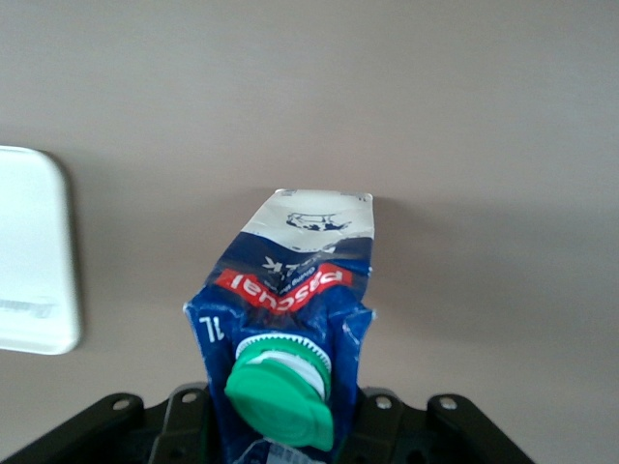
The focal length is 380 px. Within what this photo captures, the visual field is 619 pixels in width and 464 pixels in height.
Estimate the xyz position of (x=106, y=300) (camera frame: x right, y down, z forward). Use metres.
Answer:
(-0.212, 0.069, 0.385)

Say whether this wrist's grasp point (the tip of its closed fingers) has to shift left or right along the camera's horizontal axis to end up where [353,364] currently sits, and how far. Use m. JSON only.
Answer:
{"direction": "right", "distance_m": 0.024}

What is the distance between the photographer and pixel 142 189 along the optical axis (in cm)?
35.0

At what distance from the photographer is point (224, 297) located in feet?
0.398

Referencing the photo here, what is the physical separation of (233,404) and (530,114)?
307 millimetres

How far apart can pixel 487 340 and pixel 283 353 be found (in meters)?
0.303

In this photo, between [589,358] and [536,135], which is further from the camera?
[589,358]

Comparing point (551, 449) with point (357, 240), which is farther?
point (551, 449)

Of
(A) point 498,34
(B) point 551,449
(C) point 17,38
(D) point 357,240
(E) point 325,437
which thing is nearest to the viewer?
(E) point 325,437

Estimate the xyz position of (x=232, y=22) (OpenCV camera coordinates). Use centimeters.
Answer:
(-6.5, -17.3, 30.4)

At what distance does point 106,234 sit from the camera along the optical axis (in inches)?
14.39

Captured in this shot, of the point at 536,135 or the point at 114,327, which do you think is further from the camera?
the point at 114,327

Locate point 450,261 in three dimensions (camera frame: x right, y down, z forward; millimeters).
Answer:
(124, 25, 335)

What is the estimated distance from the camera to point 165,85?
323 mm

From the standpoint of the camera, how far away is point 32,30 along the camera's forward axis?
323mm

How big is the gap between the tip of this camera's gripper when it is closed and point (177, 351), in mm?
271

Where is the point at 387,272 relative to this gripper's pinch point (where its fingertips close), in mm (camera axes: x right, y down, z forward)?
(80, -24, 180)

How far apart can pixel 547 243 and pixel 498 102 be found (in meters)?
0.128

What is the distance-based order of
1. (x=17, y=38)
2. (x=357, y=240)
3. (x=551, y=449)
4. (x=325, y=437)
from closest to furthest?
(x=325, y=437) → (x=357, y=240) → (x=17, y=38) → (x=551, y=449)

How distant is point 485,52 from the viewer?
0.290 m

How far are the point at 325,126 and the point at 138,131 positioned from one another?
169 mm

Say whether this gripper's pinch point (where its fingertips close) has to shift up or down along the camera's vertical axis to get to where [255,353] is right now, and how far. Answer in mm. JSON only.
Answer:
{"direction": "up", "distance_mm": 24}

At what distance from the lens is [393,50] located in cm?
29.7

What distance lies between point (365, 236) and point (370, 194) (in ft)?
0.474

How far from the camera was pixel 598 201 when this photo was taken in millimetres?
308

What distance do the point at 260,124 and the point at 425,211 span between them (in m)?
0.161

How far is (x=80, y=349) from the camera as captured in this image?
1.328 feet
